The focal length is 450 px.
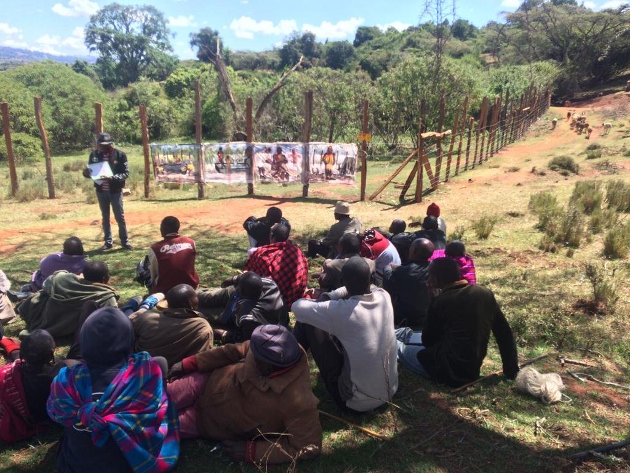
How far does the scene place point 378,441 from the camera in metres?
3.09

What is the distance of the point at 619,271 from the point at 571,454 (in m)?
4.29

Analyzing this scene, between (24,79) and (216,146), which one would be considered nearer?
(216,146)

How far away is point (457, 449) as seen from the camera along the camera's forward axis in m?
3.01

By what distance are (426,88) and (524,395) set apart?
20238mm

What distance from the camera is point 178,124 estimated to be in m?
34.8

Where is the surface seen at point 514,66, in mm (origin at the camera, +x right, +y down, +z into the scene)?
(16323, -13901, 36969)

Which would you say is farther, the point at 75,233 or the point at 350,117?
the point at 350,117

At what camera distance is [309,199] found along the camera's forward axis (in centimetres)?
1262

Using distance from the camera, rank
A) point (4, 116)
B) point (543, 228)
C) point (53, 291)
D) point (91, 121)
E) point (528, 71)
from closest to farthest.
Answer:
1. point (53, 291)
2. point (543, 228)
3. point (4, 116)
4. point (91, 121)
5. point (528, 71)

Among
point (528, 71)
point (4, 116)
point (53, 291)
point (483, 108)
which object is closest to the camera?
point (53, 291)

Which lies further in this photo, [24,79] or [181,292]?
[24,79]

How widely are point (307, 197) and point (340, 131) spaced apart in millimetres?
11155

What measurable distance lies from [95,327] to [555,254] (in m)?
6.78

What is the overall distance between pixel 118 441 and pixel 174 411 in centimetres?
46

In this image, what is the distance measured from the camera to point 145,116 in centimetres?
1299

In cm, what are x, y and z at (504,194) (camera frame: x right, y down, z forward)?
(484, -106, 1150)

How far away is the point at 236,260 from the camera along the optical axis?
23.6 feet

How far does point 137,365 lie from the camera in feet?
8.18

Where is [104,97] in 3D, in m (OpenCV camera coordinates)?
(-16.52, -10.96, 35.44)

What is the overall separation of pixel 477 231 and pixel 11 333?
7127mm

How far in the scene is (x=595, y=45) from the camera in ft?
130

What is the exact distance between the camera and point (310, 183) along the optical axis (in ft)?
43.8
